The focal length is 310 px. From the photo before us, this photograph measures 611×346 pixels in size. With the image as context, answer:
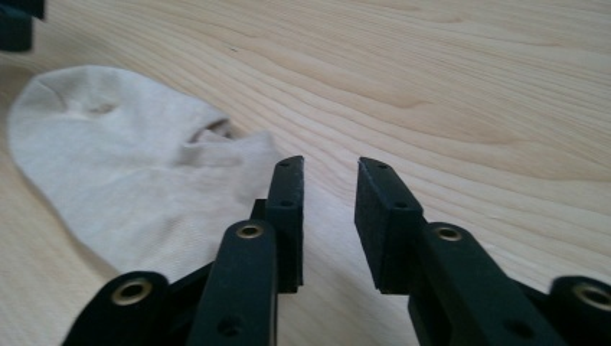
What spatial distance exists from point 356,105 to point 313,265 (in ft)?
0.323

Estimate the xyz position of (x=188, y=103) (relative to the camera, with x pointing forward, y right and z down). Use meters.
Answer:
(0.161, -0.060, -0.036)

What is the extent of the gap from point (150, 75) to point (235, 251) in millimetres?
195

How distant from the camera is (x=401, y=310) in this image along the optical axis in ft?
0.386

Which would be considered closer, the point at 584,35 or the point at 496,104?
the point at 496,104

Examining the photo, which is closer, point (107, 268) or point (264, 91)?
point (107, 268)

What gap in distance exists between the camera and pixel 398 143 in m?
0.165

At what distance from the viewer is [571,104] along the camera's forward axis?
0.174m

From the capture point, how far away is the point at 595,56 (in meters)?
0.196

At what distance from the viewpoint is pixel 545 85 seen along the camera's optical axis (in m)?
0.183

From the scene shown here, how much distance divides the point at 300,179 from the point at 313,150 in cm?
8.0

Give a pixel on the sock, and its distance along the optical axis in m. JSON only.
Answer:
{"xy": [130, 157], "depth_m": 0.148}

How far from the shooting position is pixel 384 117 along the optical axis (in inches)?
6.97

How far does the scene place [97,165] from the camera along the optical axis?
15.0 centimetres

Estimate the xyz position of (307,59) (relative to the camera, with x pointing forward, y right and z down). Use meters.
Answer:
(0.213, 0.002, -0.077)

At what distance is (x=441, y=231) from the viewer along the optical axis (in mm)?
71

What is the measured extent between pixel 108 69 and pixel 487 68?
22.6 centimetres
